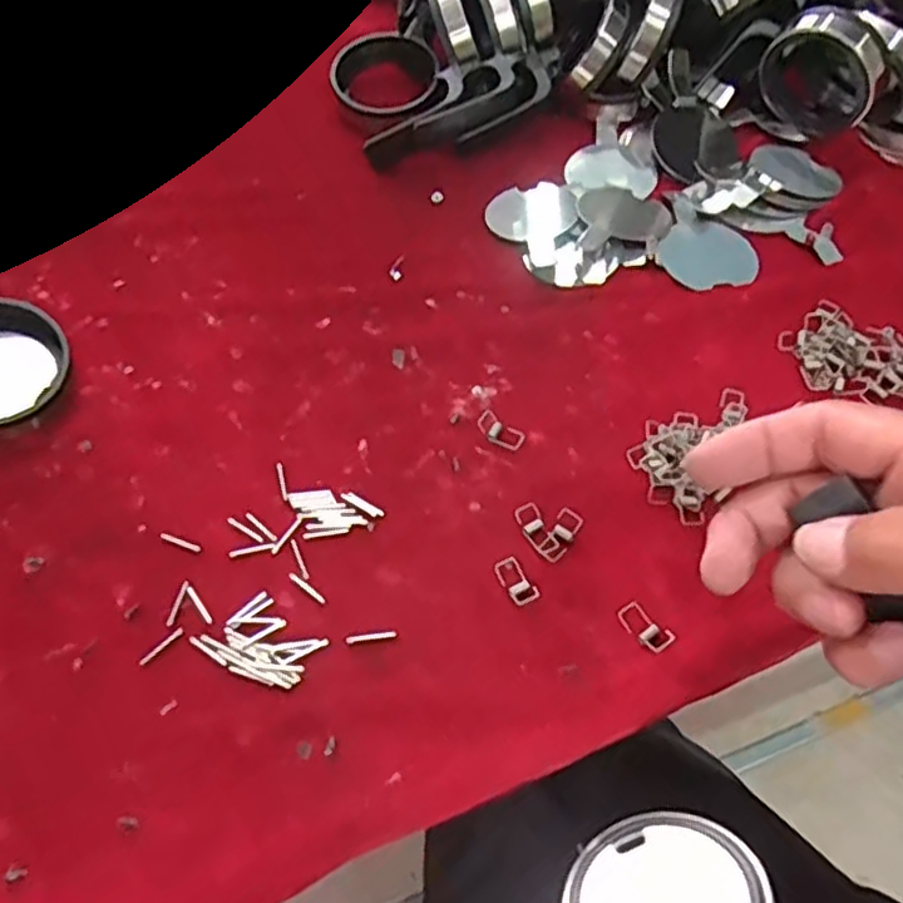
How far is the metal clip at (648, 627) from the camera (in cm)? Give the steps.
Edges: (620, 608), (667, 648)
True size: about 2.5 cm
Size in the image = sqrt((667 - 620)^2 + (648 - 608)^2) = 62 px
Focal length: about 790 px
Depth = focal length * true size / size in the image = 790 * 2.5 / 62 = 31.9 cm
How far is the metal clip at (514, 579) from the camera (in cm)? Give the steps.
Edges: (499, 561), (531, 603)
True size: about 2.2 cm
Size in the image = sqrt((531 - 499)^2 + (603 - 561)^2) = 53 px
Depth = focal length * true size / size in the image = 790 * 2.2 / 53 = 32.8 cm
